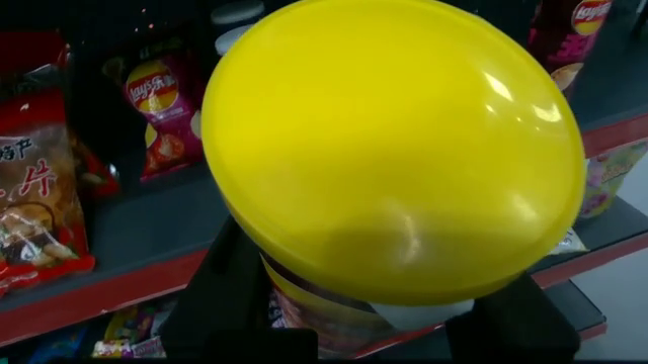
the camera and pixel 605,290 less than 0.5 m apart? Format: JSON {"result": false}
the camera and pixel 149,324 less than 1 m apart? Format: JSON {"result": true}
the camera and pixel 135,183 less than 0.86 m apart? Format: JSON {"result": true}
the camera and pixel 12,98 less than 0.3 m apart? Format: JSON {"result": false}
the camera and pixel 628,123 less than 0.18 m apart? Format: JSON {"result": false}
